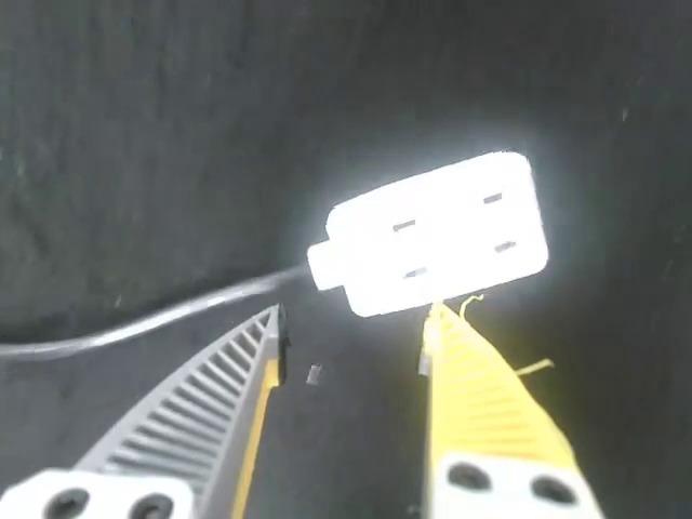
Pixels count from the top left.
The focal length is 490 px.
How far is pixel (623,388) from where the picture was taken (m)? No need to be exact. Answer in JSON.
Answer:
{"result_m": 0.15}
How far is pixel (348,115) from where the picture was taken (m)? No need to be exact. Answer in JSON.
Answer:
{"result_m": 0.14}
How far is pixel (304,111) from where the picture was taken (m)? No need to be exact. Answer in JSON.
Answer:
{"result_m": 0.14}
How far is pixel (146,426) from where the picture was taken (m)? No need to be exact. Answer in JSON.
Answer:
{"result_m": 0.09}
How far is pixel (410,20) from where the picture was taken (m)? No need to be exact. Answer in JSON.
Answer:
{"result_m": 0.14}
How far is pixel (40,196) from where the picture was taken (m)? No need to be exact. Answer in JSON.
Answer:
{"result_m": 0.15}
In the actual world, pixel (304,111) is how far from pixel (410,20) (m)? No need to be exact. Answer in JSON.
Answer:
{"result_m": 0.04}
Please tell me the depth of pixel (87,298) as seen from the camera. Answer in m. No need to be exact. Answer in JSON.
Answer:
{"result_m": 0.15}
